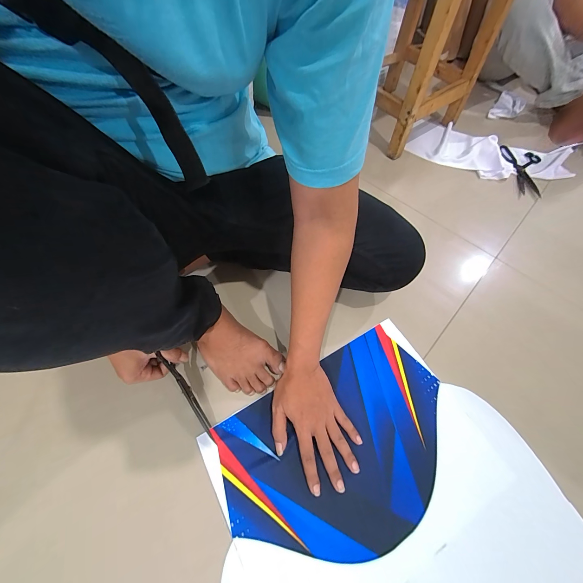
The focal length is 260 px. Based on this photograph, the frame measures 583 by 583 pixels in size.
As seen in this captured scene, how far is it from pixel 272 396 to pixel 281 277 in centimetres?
24.8

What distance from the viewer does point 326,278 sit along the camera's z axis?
0.371 metres

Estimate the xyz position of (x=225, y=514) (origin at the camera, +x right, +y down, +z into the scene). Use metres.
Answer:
(-0.098, 0.331, 0.386)

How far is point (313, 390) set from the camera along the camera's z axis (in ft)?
1.431

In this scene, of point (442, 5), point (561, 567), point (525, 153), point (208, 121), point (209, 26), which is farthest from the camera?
point (525, 153)

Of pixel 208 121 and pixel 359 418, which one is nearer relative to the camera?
pixel 208 121

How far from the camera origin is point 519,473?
41.3cm

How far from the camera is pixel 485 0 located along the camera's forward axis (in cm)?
89.3

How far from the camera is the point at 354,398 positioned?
0.470 m

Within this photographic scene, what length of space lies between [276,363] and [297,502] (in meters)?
0.208

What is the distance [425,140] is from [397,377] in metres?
0.743

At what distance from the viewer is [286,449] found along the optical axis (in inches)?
16.75

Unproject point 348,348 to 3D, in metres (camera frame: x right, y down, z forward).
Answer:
(0.112, 0.112, 0.513)

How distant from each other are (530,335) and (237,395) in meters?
0.704

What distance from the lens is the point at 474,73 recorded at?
71.5 centimetres

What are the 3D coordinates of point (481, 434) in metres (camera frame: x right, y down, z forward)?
(0.328, 0.247, 0.447)

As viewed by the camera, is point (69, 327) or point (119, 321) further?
point (119, 321)

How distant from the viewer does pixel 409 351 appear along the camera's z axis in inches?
20.36

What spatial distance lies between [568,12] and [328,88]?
1.017 meters

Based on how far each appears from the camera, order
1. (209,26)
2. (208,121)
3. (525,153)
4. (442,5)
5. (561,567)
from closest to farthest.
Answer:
(209,26), (208,121), (561,567), (442,5), (525,153)

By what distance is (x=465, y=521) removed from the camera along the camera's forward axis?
39.0 centimetres

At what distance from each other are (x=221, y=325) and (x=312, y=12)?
393 mm

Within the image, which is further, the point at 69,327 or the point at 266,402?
the point at 266,402
